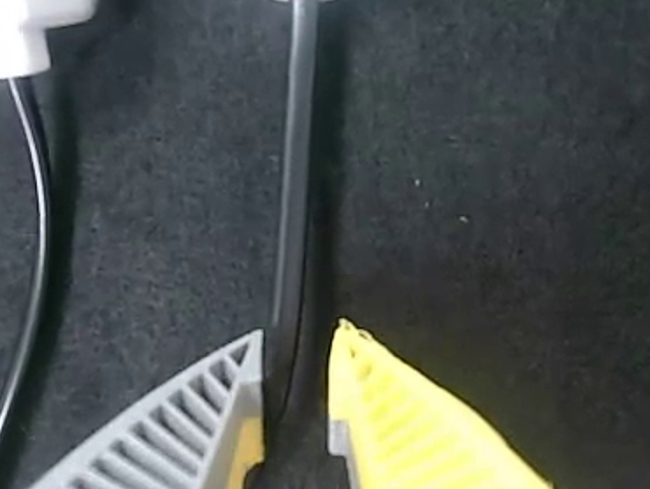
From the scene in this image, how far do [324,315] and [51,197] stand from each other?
0.183 feet

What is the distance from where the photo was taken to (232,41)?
0.142 meters

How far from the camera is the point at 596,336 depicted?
133 mm

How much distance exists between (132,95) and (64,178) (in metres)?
0.020

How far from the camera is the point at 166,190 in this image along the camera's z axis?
0.145m

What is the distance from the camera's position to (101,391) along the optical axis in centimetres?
14.9

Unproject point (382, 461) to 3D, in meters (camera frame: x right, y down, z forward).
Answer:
(0.007, 0.028, 0.101)

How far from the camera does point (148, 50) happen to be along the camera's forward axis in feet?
0.474

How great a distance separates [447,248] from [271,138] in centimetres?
3.7

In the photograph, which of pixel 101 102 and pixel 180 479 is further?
pixel 101 102

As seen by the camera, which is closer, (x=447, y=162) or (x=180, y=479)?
(x=180, y=479)

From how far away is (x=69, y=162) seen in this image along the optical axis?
0.148 m

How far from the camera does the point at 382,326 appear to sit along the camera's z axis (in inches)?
5.48

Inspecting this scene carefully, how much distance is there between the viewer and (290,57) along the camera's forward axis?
0.135 m

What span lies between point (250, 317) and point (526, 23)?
0.229 ft

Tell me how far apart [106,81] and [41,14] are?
19 millimetres

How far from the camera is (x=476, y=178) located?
136 millimetres

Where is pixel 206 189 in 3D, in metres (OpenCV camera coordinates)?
(-0.022, -0.010, 0.144)

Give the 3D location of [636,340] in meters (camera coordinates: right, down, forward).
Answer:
(0.052, 0.016, 0.132)

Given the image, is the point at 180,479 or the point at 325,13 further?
the point at 325,13

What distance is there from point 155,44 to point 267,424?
0.071m
